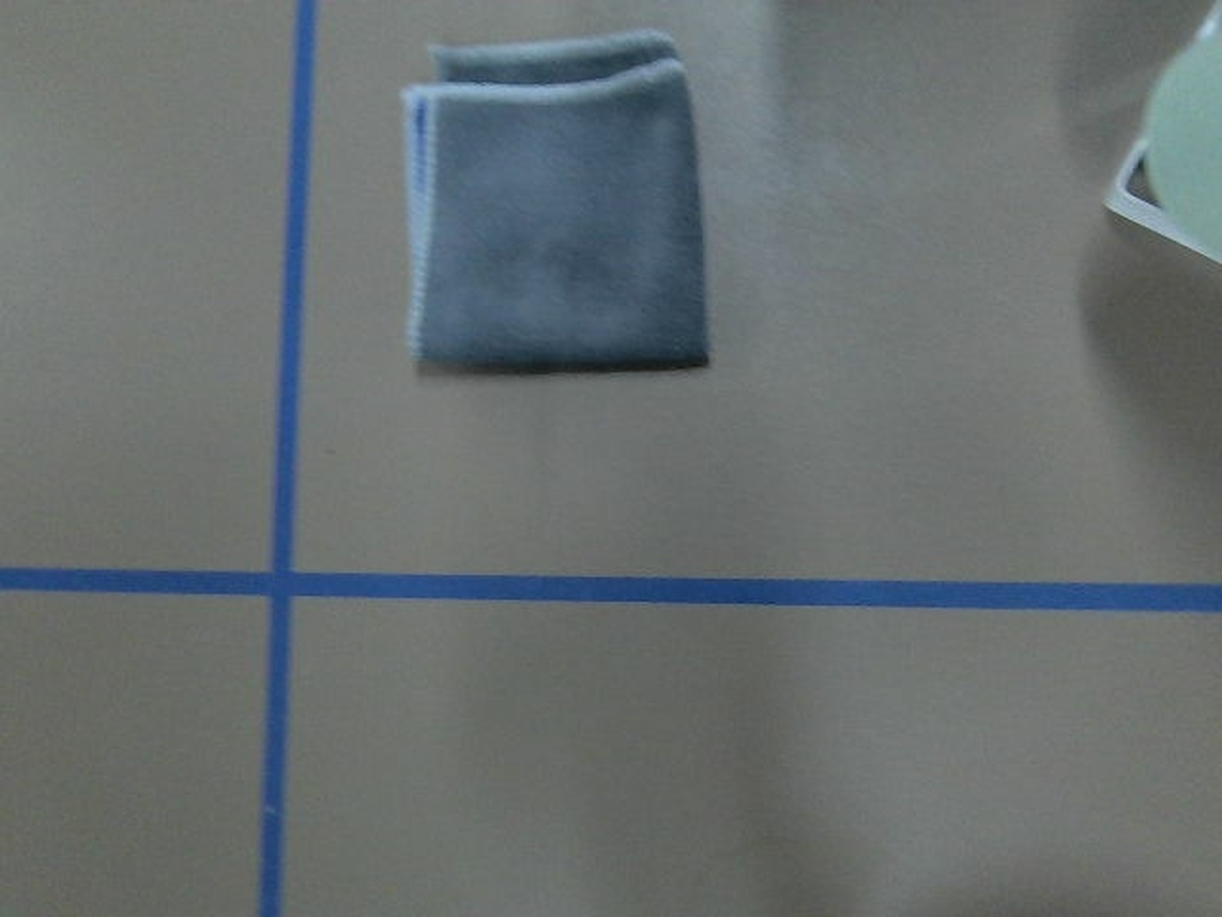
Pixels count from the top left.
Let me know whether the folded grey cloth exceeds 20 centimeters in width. No
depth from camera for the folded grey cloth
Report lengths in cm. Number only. 40.0
